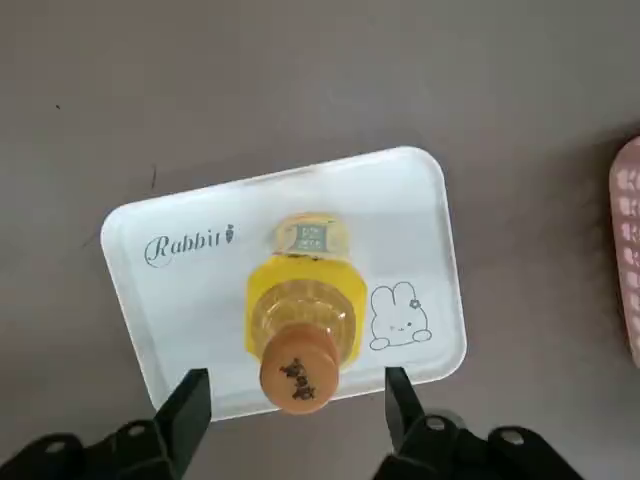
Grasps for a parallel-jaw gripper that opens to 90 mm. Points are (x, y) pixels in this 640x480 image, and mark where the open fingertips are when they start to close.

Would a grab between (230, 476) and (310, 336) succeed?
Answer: No

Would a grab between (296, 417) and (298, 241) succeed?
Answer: Yes

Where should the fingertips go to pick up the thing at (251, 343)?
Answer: [[265, 410], [343, 252]]

